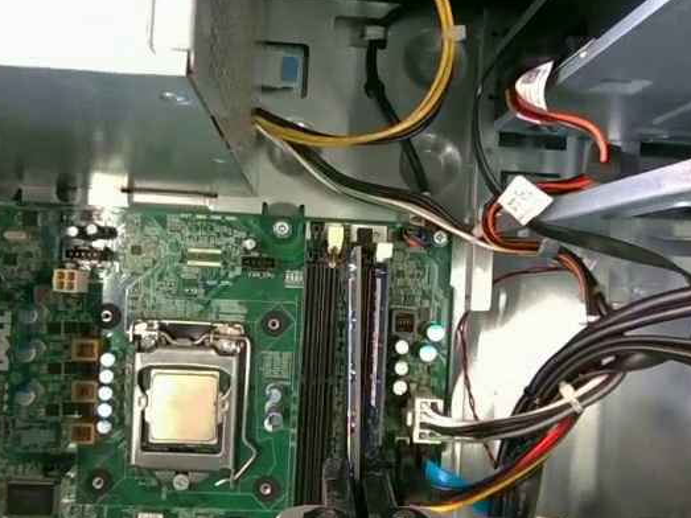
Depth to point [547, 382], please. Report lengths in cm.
20
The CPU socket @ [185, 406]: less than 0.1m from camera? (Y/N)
N.
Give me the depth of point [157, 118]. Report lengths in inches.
5
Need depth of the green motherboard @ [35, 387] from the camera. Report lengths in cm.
22
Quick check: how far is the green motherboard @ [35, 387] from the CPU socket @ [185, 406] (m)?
0.07
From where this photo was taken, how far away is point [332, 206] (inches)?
10
